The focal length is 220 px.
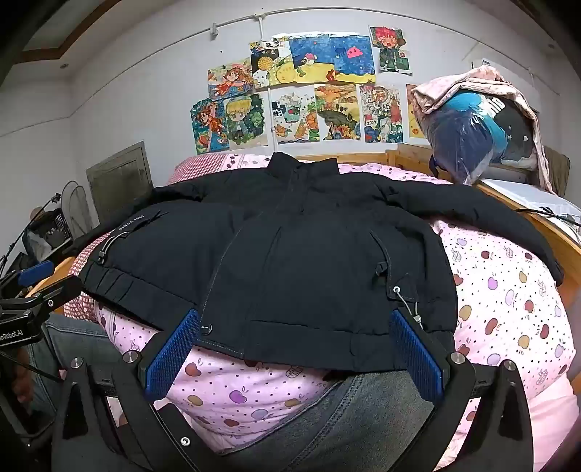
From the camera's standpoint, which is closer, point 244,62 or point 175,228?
point 175,228

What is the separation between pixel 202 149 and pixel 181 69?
628 mm

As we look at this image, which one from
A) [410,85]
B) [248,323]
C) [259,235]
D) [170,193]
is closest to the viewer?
[248,323]

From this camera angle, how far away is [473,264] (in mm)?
226

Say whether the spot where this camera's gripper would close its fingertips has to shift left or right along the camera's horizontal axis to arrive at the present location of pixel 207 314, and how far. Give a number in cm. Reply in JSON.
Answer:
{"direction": "left", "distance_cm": 7.0}

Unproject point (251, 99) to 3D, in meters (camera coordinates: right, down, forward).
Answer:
(-0.247, -0.869, 1.130)

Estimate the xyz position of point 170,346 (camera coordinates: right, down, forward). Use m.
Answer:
(-0.049, 0.042, 0.075)

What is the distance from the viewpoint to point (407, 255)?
22.0 cm

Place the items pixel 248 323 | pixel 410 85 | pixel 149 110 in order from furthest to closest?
pixel 149 110, pixel 410 85, pixel 248 323

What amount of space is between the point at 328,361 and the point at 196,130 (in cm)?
150.4

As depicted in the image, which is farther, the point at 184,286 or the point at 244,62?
the point at 244,62

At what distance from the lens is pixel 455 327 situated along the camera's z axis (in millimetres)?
166

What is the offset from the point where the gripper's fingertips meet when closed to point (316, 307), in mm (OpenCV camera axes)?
(18, 14, 47)

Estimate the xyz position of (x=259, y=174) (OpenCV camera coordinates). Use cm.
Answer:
(-9.2, -19.5, 59.6)

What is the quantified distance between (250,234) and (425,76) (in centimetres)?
155.7

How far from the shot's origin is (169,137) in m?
1.250

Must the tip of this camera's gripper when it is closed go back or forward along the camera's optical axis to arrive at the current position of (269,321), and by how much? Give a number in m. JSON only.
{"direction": "forward", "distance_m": 0.040}

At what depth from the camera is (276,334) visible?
164 mm

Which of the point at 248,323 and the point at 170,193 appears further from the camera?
the point at 170,193

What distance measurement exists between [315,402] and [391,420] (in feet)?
0.254

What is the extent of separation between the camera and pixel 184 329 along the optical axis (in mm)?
89

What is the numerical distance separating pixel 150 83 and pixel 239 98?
0.746 m

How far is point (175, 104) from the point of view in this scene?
1.139m

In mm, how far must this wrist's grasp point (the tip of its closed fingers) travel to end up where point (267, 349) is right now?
56

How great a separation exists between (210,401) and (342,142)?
1.351 m

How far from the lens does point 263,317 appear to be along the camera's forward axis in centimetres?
17.0

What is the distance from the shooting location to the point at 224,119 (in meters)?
1.193
